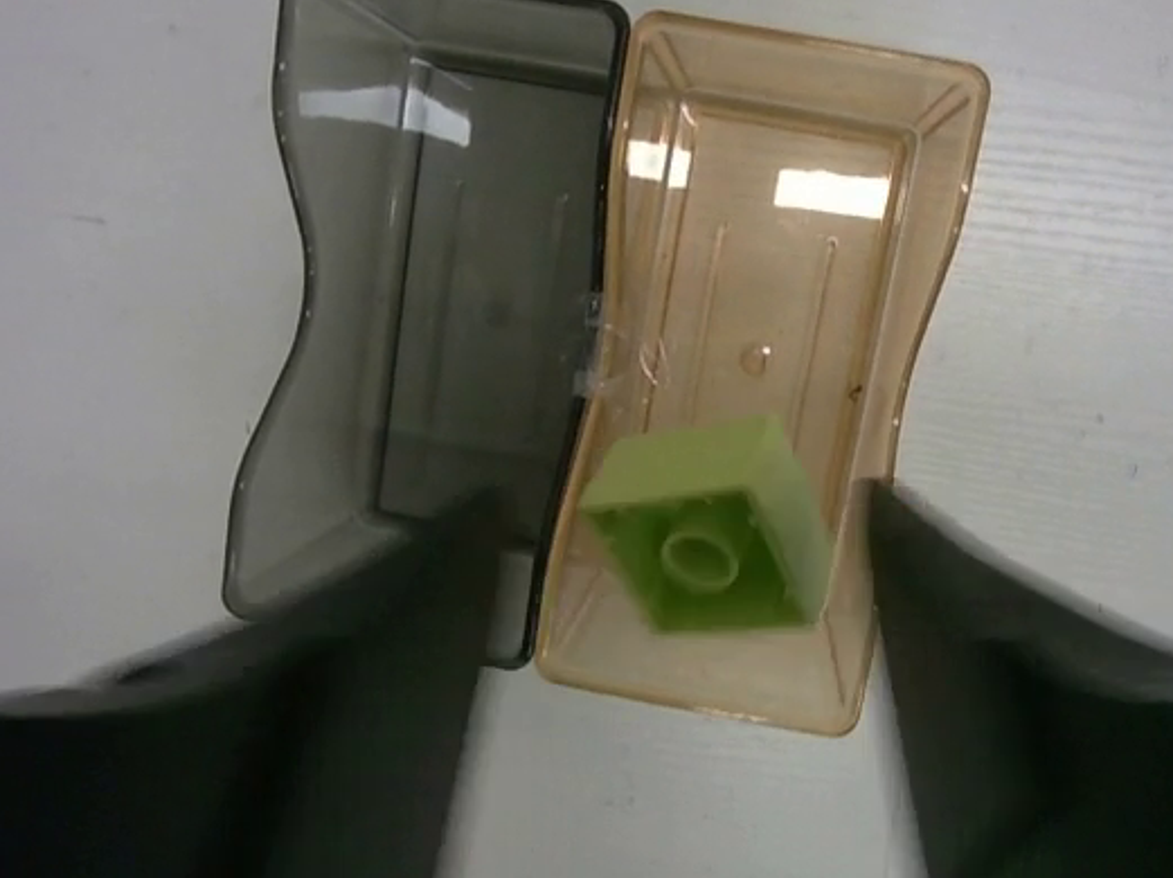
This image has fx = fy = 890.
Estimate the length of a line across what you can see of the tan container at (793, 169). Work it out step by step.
Actual span ≈ 15.9 cm
Edges: (688, 708), (815, 38)
Span in the image = √((815 - 688)² + (708 - 38)²) = 682 px
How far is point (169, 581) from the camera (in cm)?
28.9
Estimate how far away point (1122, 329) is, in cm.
26.1
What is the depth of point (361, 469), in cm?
27.9
